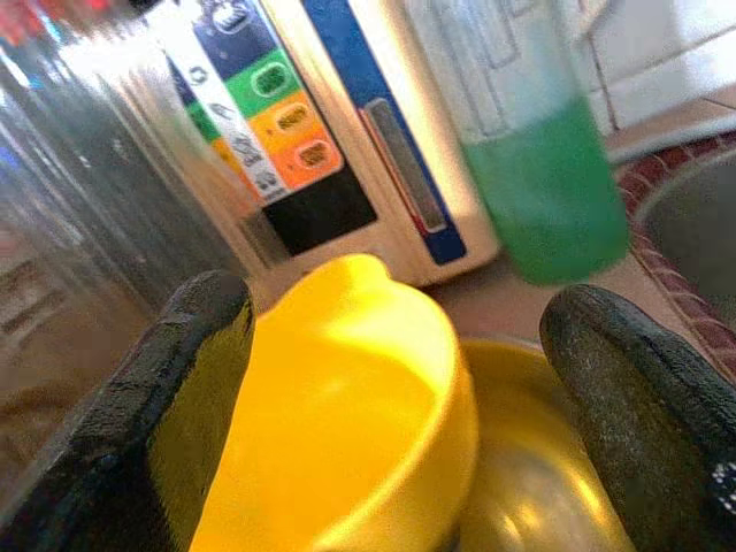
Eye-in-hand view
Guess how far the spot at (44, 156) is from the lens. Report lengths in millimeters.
About 187 millimeters

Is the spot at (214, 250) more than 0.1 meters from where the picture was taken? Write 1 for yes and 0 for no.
1

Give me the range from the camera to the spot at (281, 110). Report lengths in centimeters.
About 22.2 centimeters

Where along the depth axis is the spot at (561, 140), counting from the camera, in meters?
About 0.205 meters

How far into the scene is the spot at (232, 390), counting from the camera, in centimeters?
About 8.8 centimeters

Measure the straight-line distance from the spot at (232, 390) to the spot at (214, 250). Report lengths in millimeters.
About 175 millimeters

